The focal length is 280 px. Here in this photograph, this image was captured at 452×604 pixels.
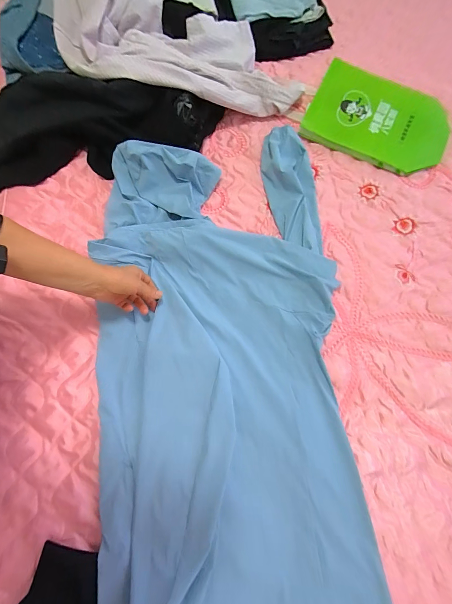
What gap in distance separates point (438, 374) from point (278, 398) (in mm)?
290

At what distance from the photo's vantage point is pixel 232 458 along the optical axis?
45.0 centimetres

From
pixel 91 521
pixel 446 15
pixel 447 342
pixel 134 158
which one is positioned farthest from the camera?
pixel 446 15

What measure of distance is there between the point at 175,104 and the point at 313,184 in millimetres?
352

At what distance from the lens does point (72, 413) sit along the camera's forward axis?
478 millimetres

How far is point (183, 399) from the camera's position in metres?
0.47

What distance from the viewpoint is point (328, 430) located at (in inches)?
18.39

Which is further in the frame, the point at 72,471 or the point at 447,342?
the point at 447,342

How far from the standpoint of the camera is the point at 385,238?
0.59 m

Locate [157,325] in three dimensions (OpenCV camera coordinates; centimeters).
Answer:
(-12.7, 4.4, 51.9)

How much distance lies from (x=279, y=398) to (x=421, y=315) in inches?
12.64

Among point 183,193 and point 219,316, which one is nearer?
point 219,316

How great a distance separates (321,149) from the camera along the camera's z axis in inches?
26.46

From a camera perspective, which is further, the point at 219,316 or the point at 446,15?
the point at 446,15

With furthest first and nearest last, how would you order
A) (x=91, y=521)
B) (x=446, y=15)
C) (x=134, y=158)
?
(x=446, y=15)
(x=134, y=158)
(x=91, y=521)

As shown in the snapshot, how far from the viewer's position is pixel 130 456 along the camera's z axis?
17.66 inches

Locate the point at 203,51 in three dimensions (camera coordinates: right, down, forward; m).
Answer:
(-0.056, -0.604, 0.665)

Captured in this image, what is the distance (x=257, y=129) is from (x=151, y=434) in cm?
71.6

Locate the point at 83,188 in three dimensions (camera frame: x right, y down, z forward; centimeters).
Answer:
(-33.1, -26.3, 63.6)

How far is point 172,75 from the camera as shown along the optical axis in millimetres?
590

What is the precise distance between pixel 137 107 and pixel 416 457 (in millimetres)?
854

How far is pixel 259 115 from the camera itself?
2.264 ft

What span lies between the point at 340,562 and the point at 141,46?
1023mm
